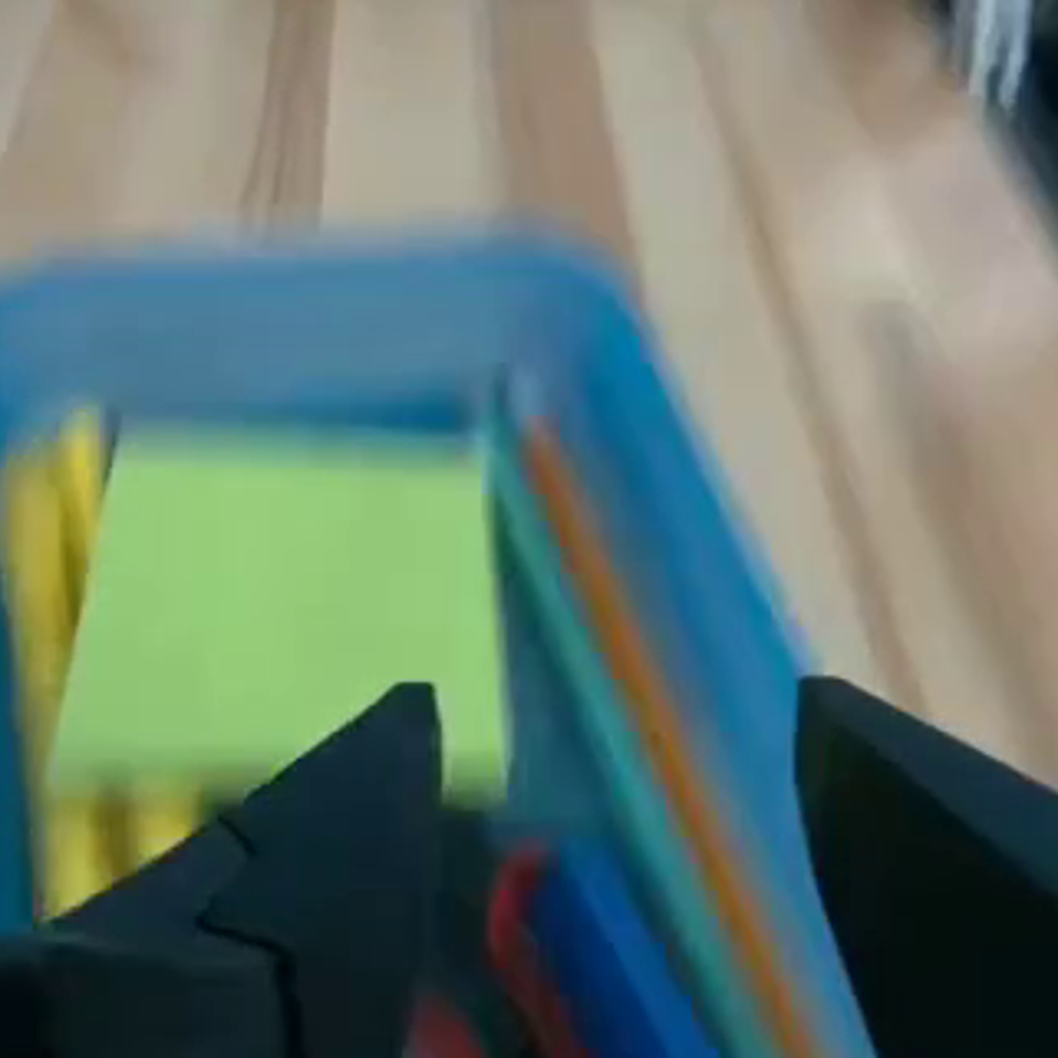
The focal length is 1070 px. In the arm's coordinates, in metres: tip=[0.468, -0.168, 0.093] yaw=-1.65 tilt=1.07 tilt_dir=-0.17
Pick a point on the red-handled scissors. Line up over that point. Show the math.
Red-handled scissors: pixel (505, 911)
Going straight down, the gripper lands at: (501, 986)
Gap right in the picture ≈ 0.001 m
Gap up in the picture ≈ 0.012 m
Picture right, in the arm's axes = (cos(yaw), sin(yaw)) = (cos(-1.65), sin(-1.65)) = (-0.079, -0.997)
Picture up, in the arm's axes = (-sin(yaw), cos(yaw)) = (0.997, -0.079)
Move = gap right × picture right + gap up × picture up = 0.001 × (-0.079, -0.997) + 0.012 × (0.997, -0.079) = (0.012, -0.002) m
Goal = tip + move = (0.468, -0.168) + (0.012, -0.002) = (0.480, -0.170) m
Length of the move = √(0.012² + (-0.002)²) = 0.012 m
Lined up before moving (within 0.02 m)? 0.012 < 0.02, so yes
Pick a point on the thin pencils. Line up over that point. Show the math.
Thin pencils: pixel (588, 654)
Going straight down, the gripper lands at: (501, 986)
Gap right in the picture ≈ 0.017 m
Gap up in the picture ≈ 0.066 m
Picture right, in the arm's axes = (cos(yaw), sin(yaw)) = (cos(-1.65), sin(-1.65)) = (-0.079, -0.997)
Picture up, in the arm's axes = (-sin(yaw), cos(yaw)) = (0.997, -0.079)
Move = gap right × picture right + gap up × picture up = 0.017 × (-0.079, -0.997) + 0.066 × (0.997, -0.079) = (0.064, -0.022) m
Goal = tip + move = (0.468, -0.168) + (0.064, -0.022) = (0.532, -0.190) m
Length of the move = √(0.064² + (-0.022)²) = 0.068 m
Lined up before moving (within 0.02 m)? 0.068 ≥ 0.02, so no
